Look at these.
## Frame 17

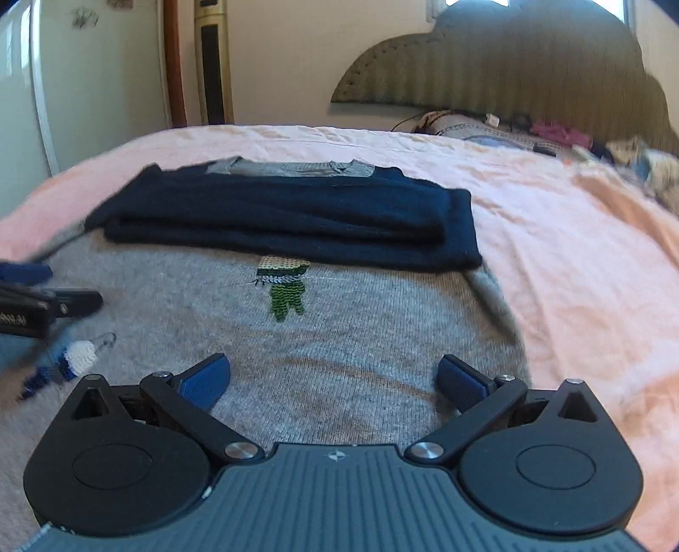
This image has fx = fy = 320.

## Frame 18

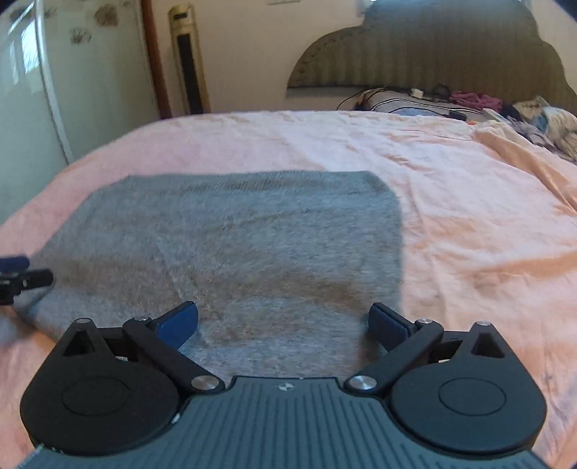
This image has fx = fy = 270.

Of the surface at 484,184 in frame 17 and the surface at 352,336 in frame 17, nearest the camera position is the surface at 352,336 in frame 17.
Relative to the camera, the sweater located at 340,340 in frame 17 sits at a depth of 5.9 inches.
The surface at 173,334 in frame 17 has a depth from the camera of 5.9 inches.
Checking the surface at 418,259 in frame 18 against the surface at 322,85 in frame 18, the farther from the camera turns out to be the surface at 322,85 in frame 18.
